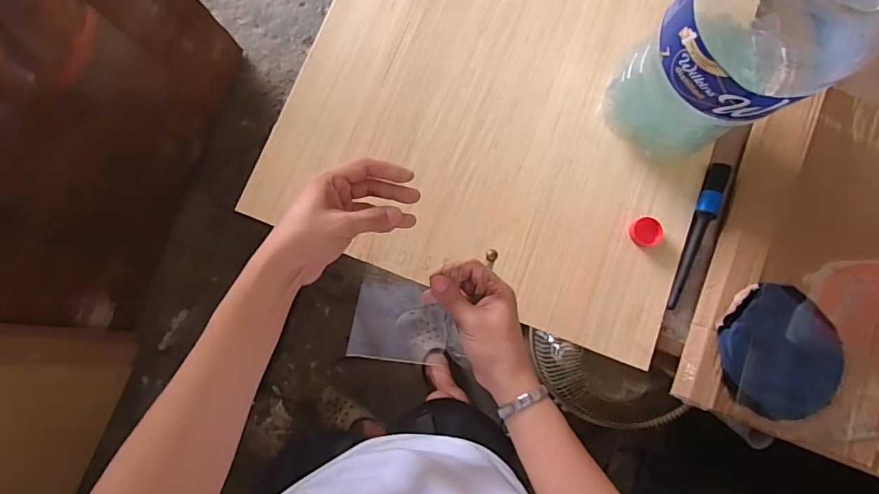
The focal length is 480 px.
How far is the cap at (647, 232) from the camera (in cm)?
66.1
